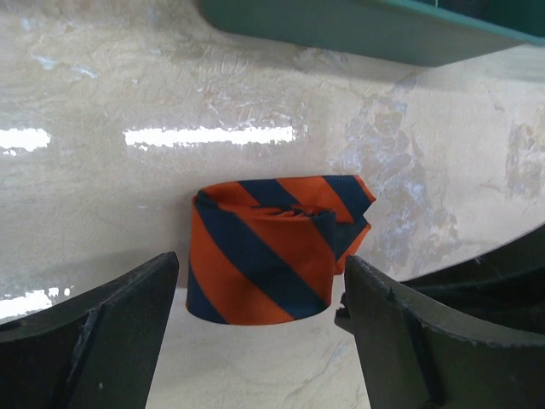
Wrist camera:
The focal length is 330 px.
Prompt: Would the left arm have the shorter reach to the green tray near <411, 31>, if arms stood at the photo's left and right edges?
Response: no

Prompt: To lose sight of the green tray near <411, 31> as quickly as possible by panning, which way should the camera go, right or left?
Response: left

